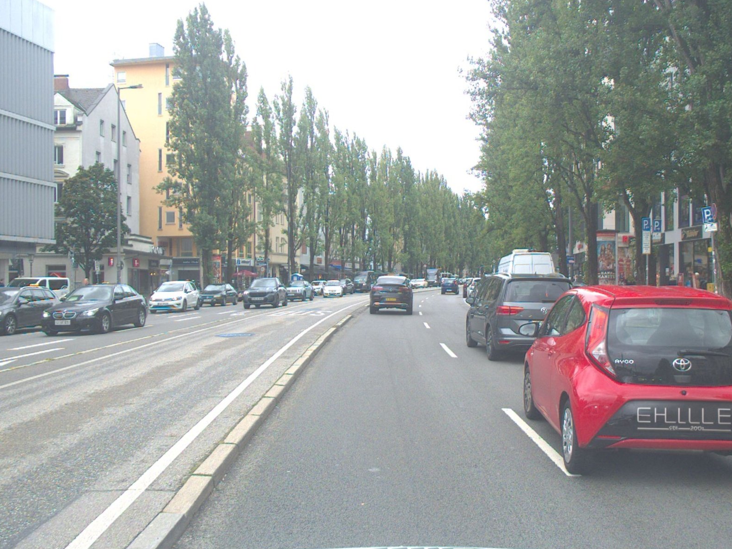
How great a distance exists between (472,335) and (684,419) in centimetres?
1124

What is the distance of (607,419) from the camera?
541 cm

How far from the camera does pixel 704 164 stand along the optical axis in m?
19.7

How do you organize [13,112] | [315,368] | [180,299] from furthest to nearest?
1. [13,112]
2. [180,299]
3. [315,368]

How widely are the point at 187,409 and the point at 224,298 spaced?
40363 mm

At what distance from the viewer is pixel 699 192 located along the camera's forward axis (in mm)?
22483

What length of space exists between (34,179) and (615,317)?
54096mm

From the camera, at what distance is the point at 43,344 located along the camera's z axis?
18947 millimetres

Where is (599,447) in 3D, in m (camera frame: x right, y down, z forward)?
(1.70, 1.20, 5.39)

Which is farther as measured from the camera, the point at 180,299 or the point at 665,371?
the point at 180,299

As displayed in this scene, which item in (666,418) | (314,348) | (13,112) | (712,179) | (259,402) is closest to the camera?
(666,418)

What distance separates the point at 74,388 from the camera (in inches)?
380

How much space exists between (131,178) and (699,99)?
66836mm

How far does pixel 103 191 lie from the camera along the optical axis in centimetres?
6454

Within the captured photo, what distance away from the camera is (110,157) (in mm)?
73791

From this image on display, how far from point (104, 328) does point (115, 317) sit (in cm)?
75

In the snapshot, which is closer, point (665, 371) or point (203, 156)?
point (665, 371)

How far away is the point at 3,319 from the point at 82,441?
63.2 ft

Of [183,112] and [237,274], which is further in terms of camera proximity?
[237,274]

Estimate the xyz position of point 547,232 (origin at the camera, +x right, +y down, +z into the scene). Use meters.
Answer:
(12.99, -2.90, 53.11)

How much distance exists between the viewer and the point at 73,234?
6211 centimetres

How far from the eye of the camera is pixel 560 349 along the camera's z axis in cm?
673

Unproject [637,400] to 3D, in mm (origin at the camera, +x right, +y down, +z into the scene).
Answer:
(1983, 877, 5402)
